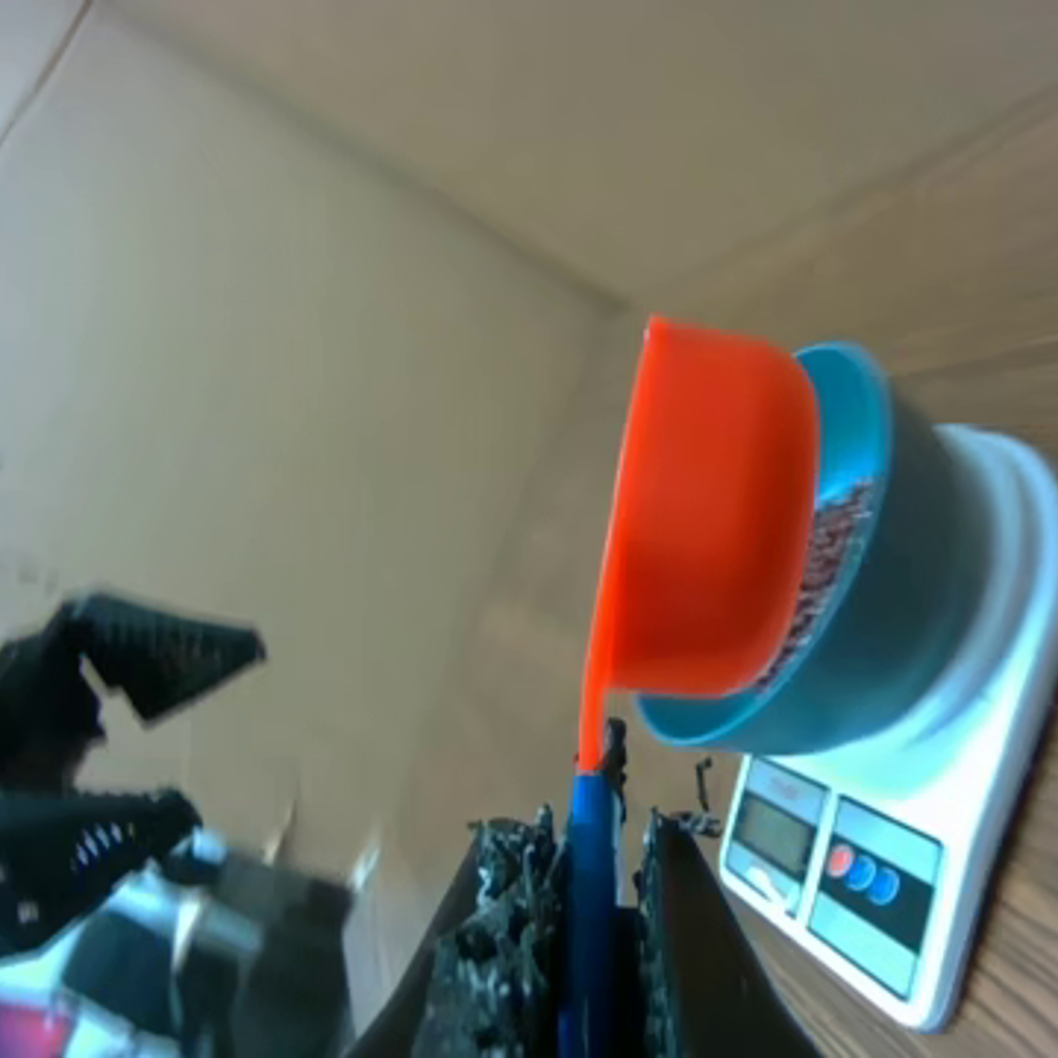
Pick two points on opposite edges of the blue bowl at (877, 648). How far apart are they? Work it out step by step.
Actual size ≈ 12.9 cm
Edge pixels: (759, 754), (916, 416)
Size in pixels = sqrt((916 - 759)^2 + (754 - 416)^2) = 373 px
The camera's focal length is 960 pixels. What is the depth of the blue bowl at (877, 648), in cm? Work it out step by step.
Depth = focal length * actual size / size in pixels = 960 * 12.9 / 373 = 33.2 cm
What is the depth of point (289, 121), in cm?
101.9
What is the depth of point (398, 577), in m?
1.129
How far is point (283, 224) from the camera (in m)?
1.033
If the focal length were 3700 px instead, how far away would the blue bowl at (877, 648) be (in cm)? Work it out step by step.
Depth = focal length * actual size / size in pixels = 3700 * 12.9 / 373 = 128.0 cm
